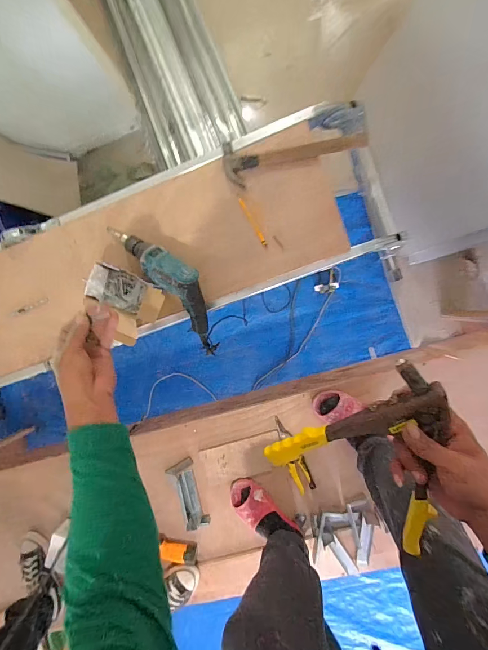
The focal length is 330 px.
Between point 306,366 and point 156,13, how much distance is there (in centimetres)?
195.7

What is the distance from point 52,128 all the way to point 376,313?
1841 mm

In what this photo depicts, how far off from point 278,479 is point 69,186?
169.9cm

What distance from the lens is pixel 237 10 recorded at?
1681 millimetres

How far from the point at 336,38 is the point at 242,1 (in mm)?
507

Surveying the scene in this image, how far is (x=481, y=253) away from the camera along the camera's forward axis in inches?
60.06

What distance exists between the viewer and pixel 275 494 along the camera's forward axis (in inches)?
42.12

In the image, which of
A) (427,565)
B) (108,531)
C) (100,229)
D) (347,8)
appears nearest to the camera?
(108,531)

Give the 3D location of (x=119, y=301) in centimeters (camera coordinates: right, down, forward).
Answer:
(-28.7, -5.5, 76.6)

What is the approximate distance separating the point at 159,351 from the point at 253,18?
1779mm

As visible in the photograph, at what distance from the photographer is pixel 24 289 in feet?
2.828

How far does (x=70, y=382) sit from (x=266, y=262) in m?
0.486

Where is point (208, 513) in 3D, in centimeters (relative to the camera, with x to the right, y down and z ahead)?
(-11.9, 62.5, 110.6)

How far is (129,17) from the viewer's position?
1688 mm

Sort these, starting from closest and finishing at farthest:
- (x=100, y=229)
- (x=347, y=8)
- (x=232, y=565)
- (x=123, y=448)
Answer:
(x=123, y=448) → (x=100, y=229) → (x=232, y=565) → (x=347, y=8)

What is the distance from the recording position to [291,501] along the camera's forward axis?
42.33 inches

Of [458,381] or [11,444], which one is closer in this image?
[458,381]

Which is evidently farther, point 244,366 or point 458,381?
point 244,366

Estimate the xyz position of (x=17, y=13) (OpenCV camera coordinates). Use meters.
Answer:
(-0.885, -1.218, 1.304)

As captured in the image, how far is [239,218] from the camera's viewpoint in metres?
0.784

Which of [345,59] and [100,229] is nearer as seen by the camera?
[100,229]

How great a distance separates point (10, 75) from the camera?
4.569 ft

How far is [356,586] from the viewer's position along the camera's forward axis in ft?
5.883
